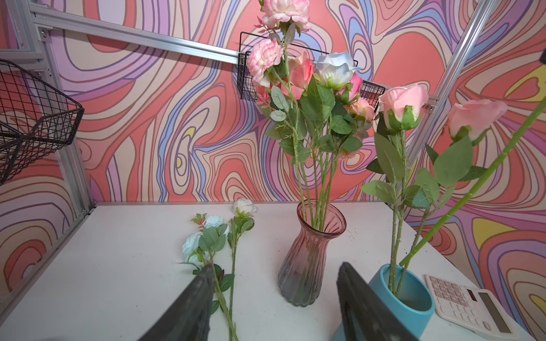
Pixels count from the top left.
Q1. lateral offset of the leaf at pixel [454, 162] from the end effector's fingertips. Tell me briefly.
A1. Estimate: 257mm to the right.

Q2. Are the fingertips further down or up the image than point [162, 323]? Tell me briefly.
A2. The fingertips are further up in the image.

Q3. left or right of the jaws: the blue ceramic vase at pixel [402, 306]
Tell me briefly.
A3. Looks like right.

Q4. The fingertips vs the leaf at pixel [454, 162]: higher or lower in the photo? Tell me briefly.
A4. In the photo, the fingertips appear lower than the leaf at pixel [454, 162].

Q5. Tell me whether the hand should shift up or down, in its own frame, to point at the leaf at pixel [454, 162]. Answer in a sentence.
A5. It's down.

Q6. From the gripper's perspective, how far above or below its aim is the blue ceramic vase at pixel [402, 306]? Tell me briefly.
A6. Approximately 174mm down.

